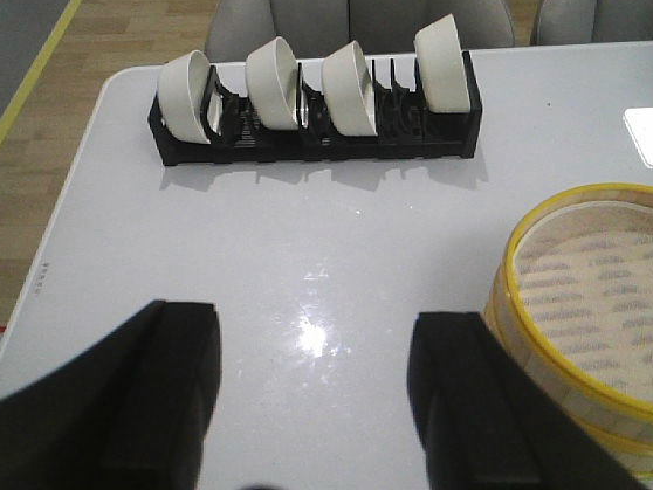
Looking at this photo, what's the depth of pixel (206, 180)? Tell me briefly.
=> I'd estimate 72.2 cm.
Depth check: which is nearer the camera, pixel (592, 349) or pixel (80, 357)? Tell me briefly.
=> Pixel (80, 357).
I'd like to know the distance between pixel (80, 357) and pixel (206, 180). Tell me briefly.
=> 65.1 cm or so.
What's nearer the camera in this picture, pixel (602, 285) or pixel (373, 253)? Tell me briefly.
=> Closer: pixel (602, 285)
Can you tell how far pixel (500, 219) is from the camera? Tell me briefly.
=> Roughly 66.1 cm.
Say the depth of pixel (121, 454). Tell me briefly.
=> Somewhere near 7.8 cm.
